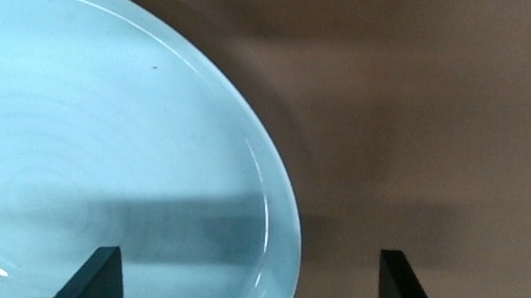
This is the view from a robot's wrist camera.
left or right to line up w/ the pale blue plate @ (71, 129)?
Left
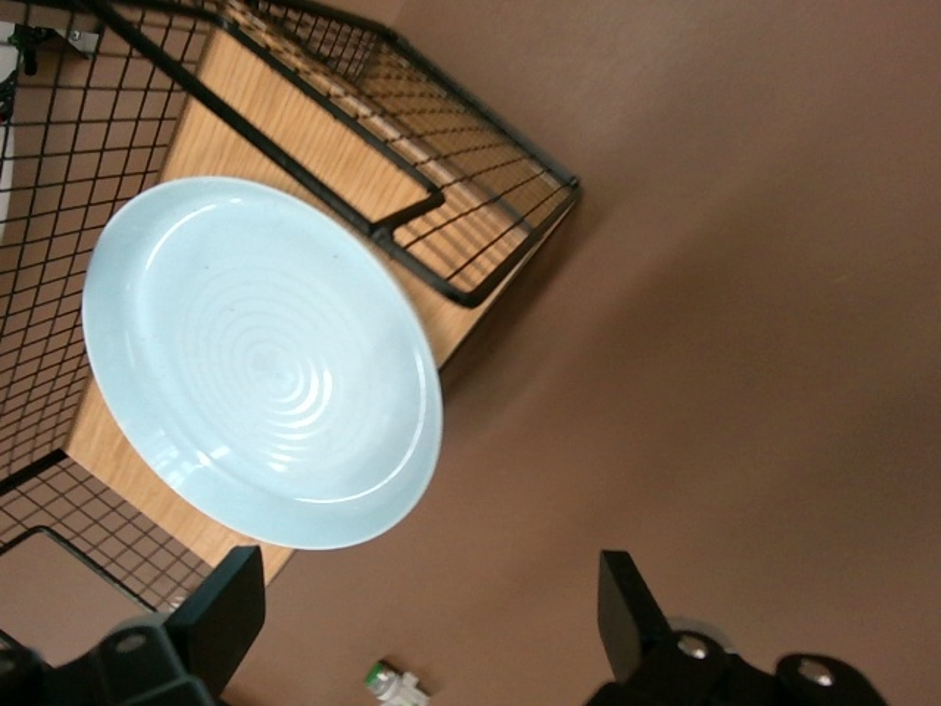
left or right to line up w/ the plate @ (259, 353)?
Left
